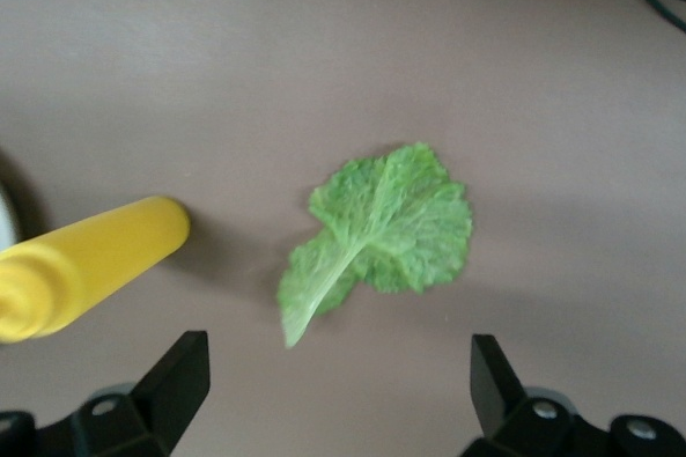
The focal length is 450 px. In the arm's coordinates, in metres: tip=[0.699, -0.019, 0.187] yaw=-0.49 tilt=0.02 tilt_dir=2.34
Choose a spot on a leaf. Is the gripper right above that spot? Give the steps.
Leaf: at (380, 235)
Where the gripper would land: (360, 237)
Offset right in the picture ≈ 0.014 m
Offset up in the picture ≈ 0.002 m
Picture right, in the arm's axes = (cos(yaw), sin(yaw)) = (cos(-0.49), sin(-0.49)) = (0.882, -0.471)
Picture up, in the arm's axes = (-sin(yaw), cos(yaw)) = (0.471, 0.882)
Move = offset right * picture right + offset up * picture up = 0.014 * (0.882, -0.471) + 0.002 * (0.471, 0.882) = (0.013, -0.005) m
Target = tip + move = (0.699, -0.019) + (0.013, -0.005) = (0.712, -0.024) m
Length of the move = sqrt(0.013^2 + (-0.005)^2) = 0.014 m
Lined up (within 0.02 m)? 0.014 < 0.02, so yes
